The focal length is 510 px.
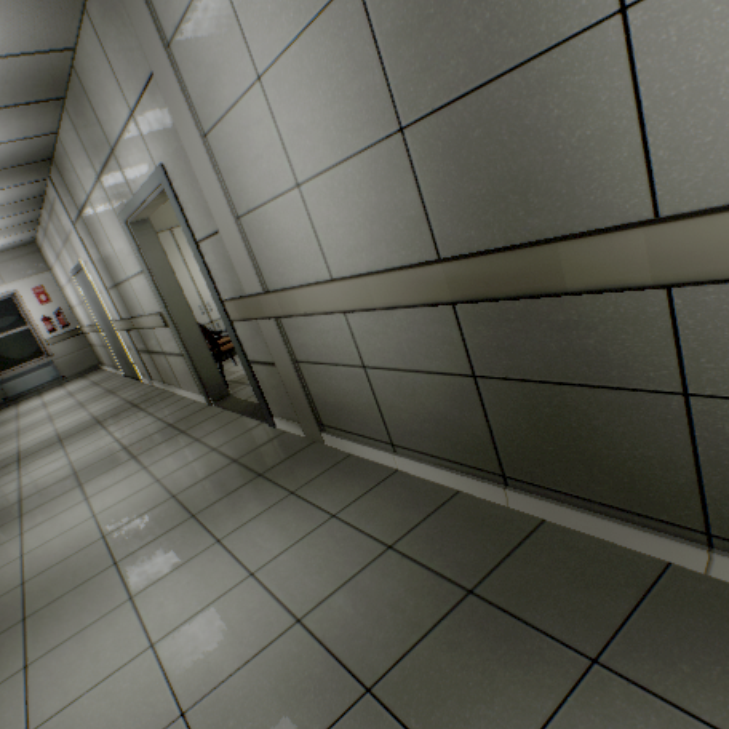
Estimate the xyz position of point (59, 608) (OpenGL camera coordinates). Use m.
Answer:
(-1.66, -1.33, -2.77)

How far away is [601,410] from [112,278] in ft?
23.1

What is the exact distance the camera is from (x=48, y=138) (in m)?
5.87

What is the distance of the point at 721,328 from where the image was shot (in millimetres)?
1287

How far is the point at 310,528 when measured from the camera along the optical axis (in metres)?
2.67

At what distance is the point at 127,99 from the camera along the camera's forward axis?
382 centimetres

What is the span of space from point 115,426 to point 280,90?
538cm

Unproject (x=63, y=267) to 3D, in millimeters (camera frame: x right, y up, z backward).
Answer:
(-6128, 1952, -10583)

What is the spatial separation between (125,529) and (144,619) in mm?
1177

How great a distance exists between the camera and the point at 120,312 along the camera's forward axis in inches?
307

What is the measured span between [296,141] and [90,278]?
7280 mm

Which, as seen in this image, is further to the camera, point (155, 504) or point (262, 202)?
point (155, 504)

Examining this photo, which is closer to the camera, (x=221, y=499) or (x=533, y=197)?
(x=533, y=197)

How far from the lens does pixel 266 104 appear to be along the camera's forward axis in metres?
2.45

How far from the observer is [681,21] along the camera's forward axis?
1.10 metres

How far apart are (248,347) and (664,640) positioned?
3327 millimetres

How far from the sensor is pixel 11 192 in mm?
7490

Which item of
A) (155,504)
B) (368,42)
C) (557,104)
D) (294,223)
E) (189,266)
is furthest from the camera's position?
(189,266)

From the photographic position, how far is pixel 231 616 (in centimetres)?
222

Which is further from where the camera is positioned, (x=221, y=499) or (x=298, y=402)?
(x=298, y=402)

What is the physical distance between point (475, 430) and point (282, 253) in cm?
151

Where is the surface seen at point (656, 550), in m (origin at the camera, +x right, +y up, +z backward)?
(1.00, -0.64, -1.72)

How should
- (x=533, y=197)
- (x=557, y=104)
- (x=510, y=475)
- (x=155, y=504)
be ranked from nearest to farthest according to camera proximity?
(x=557, y=104) < (x=533, y=197) < (x=510, y=475) < (x=155, y=504)
